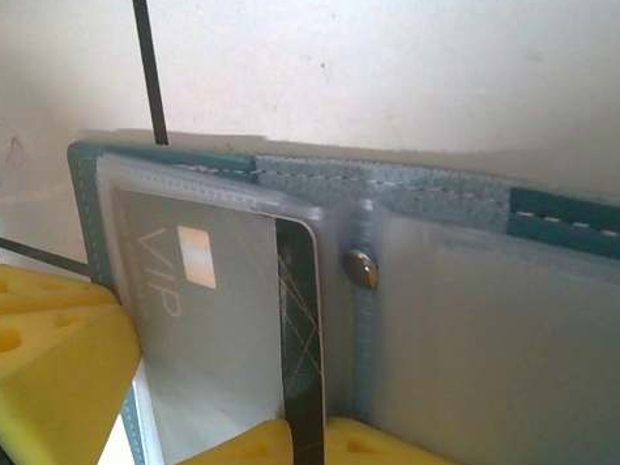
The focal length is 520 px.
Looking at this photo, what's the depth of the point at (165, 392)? 11.8 cm
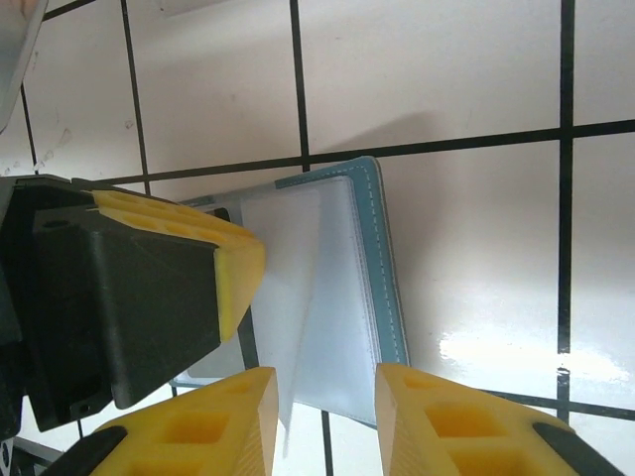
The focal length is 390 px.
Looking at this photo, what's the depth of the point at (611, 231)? 13.1 cm
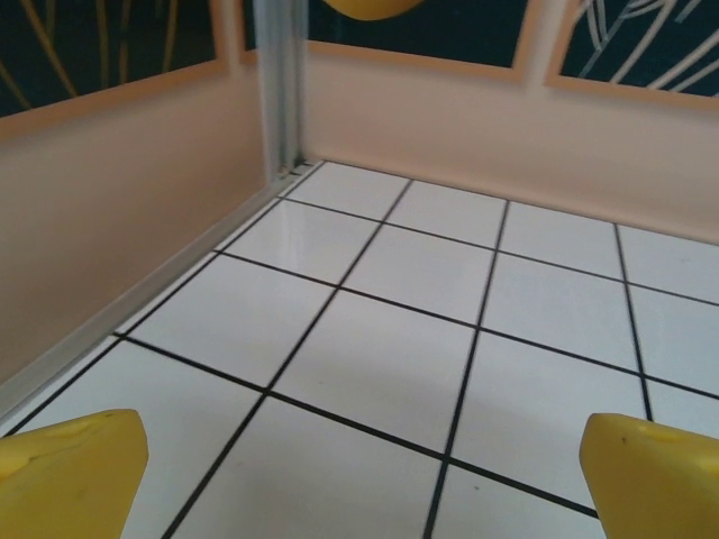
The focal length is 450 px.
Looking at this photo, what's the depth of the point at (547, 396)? 25.1 cm
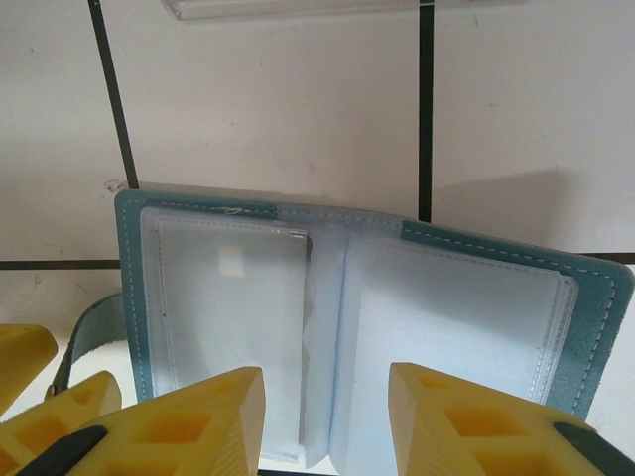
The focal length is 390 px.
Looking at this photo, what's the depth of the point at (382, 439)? 13.8 cm
